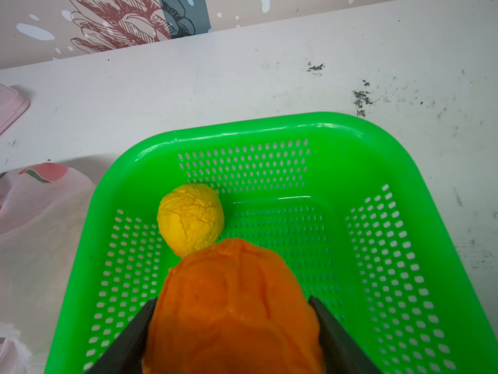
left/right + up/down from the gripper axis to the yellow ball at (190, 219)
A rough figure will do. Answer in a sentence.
To center the yellow ball at (190, 219) on the tool axis, the gripper moves 0.04 metres to the left and 0.03 metres down.
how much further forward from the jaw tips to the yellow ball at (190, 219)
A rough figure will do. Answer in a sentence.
The forward distance from the fingertips along the tool axis to the yellow ball at (190, 219) is 0.11 metres.
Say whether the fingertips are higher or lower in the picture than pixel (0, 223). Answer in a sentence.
The fingertips are lower in the picture.
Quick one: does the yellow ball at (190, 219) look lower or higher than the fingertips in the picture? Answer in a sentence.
In the picture, the yellow ball at (190, 219) appears higher than the fingertips.
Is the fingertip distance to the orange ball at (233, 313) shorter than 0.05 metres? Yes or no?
Yes.
